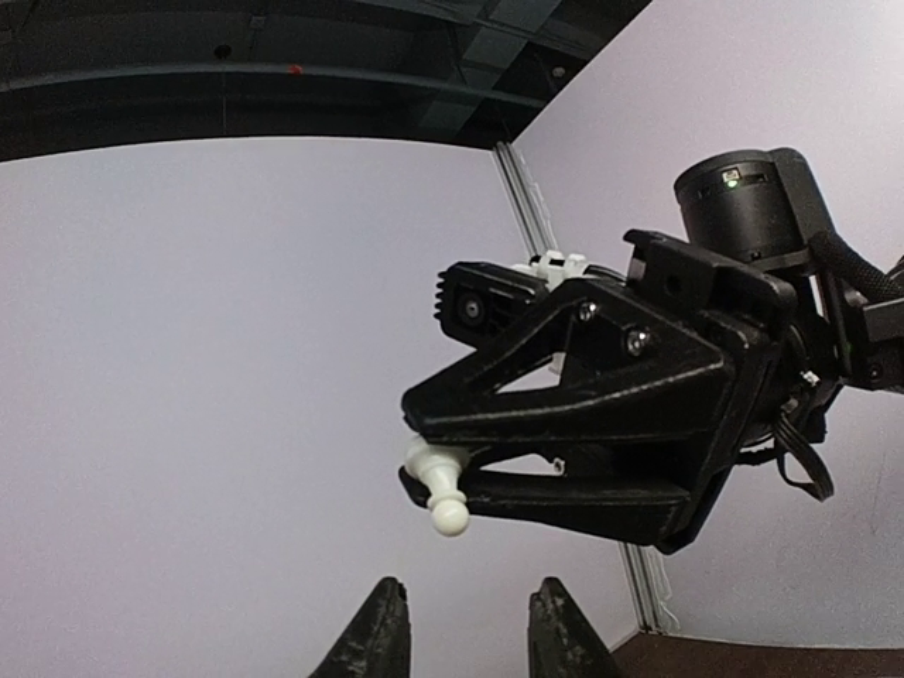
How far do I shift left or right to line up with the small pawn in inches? 0.3 in to the left
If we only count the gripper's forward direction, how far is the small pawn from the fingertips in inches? about 1.2 in
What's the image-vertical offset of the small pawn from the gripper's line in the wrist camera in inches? 0.6 in up
